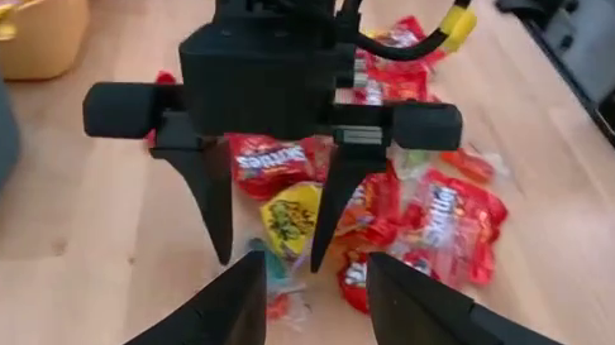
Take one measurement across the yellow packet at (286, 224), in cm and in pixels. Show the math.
Actual size ≈ 5.1 cm
Opposite edges: (282, 256), (293, 185)
Size in pixels = √((293 − 282)² + (256 − 185)²) = 72 px
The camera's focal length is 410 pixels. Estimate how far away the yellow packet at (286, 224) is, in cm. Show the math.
Depth = focal length × actual size ÷ size in pixels = 410 × 5.1 ÷ 72 = 29.0 cm
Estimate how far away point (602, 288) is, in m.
0.288
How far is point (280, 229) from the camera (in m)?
0.279
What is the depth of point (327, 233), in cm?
21.9
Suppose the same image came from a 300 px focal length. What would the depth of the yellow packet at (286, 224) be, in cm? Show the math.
Depth = focal length × actual size ÷ size in pixels = 300 × 5.1 ÷ 72 = 21.2 cm
